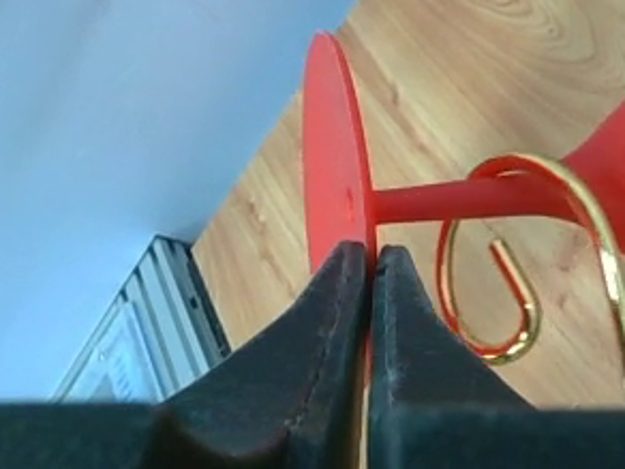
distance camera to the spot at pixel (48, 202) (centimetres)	79
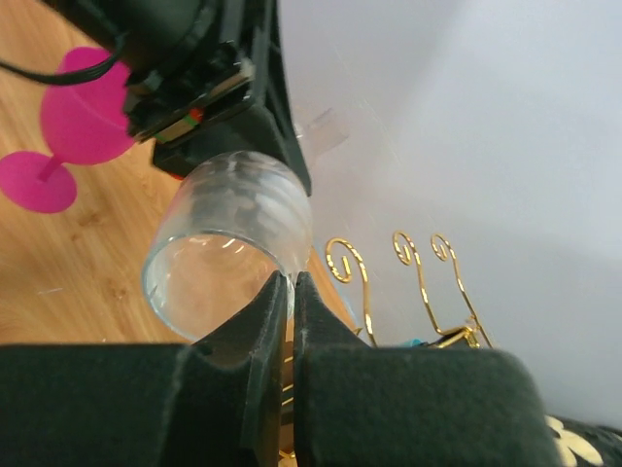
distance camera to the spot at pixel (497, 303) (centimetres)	66
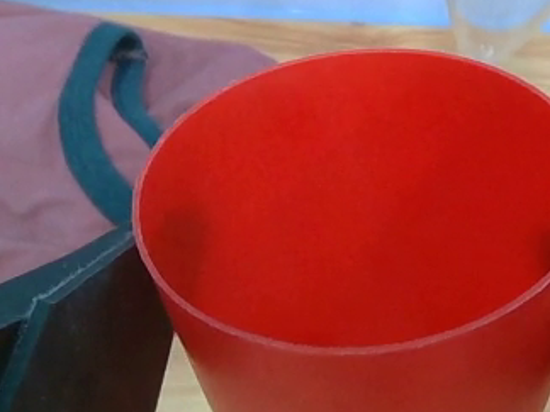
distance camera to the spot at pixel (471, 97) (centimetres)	14
